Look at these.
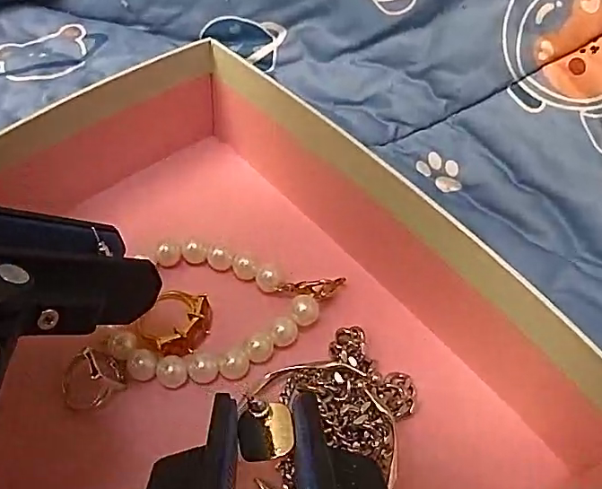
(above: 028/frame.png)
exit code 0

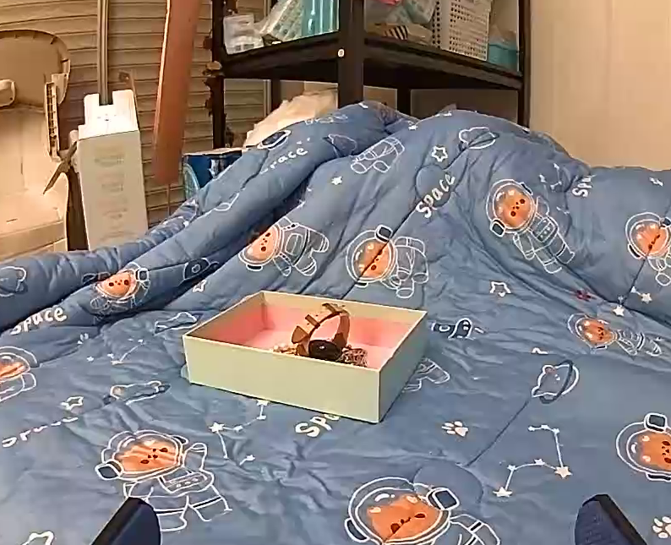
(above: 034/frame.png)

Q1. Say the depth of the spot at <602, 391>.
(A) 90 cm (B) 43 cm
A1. (B) 43 cm

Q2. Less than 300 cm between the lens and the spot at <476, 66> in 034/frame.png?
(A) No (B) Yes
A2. (B) Yes

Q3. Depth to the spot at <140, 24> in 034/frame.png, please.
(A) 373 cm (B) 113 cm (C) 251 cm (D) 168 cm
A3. (D) 168 cm

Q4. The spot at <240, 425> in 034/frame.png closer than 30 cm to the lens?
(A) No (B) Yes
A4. (A) No

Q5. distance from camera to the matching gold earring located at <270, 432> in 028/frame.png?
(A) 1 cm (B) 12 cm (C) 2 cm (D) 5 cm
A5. (B) 12 cm

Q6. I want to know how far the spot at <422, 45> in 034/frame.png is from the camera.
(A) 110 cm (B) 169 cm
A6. (A) 110 cm

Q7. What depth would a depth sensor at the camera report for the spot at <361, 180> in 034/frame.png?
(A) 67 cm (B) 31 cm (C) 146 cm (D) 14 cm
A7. (A) 67 cm

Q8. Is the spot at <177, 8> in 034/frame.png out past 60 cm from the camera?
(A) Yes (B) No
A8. (A) Yes

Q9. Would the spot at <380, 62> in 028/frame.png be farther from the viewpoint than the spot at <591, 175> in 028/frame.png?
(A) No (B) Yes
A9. (B) Yes

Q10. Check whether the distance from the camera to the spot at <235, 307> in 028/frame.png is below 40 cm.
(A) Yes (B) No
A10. (A) Yes

